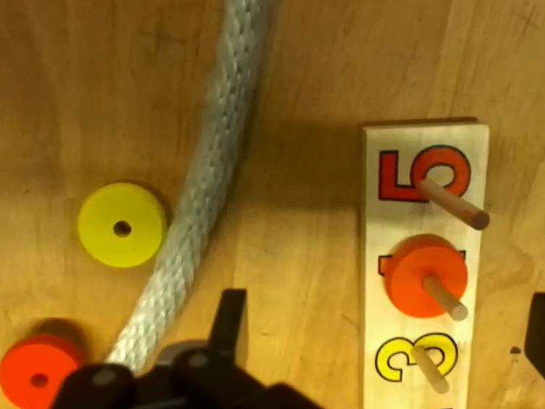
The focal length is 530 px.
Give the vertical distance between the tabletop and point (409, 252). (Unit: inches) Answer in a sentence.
Its height is 0.8 inches.
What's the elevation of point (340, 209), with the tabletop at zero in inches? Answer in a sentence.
Its height is 0.0 inches.
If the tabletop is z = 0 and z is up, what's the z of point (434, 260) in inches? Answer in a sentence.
Its height is 0.8 inches.
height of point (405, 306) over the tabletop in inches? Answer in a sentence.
It's 0.8 inches up.
